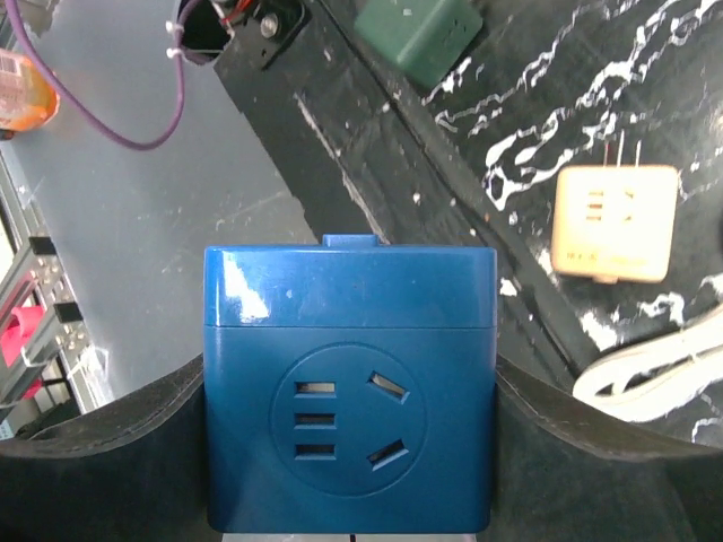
depth order the spot at x=694, y=76 vs the spot at x=71, y=45 - farther: the spot at x=71, y=45
the spot at x=689, y=60 ↔ the spot at x=276, y=220 distance: 0.33 m
camera-nearest of the spot at x=7, y=197 and the spot at x=689, y=60: the spot at x=689, y=60
depth at the spot at x=276, y=220: 0.45 m
depth order the spot at x=645, y=138 vs the spot at x=41, y=138 - farther: the spot at x=41, y=138
